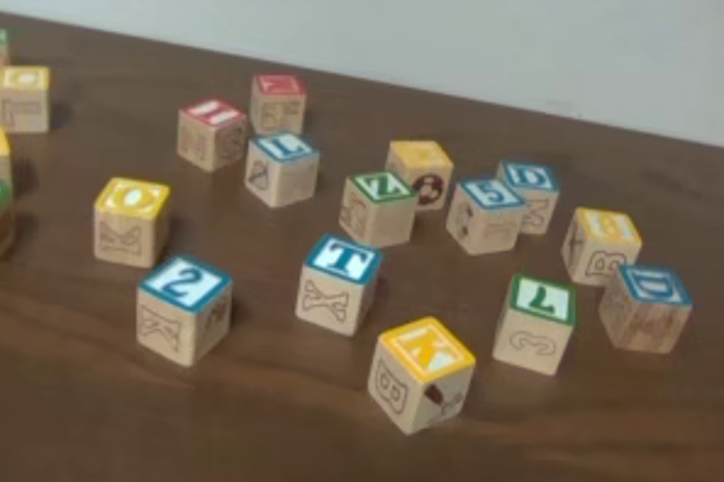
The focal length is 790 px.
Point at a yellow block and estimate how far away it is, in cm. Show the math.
Pixel: (132, 198)
Edge pixels: (101, 193), (164, 204)
Size in pixels = sqrt((164 - 101)^2 + (204 - 193)^2) = 64 px
Physical size ≈ 3.0 cm
Distance = focal length * physical size / size in pixels = 790 * 3.0 / 64 = 37.0 cm
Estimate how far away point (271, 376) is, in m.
0.334
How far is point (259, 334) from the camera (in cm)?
35.5
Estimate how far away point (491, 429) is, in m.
0.326
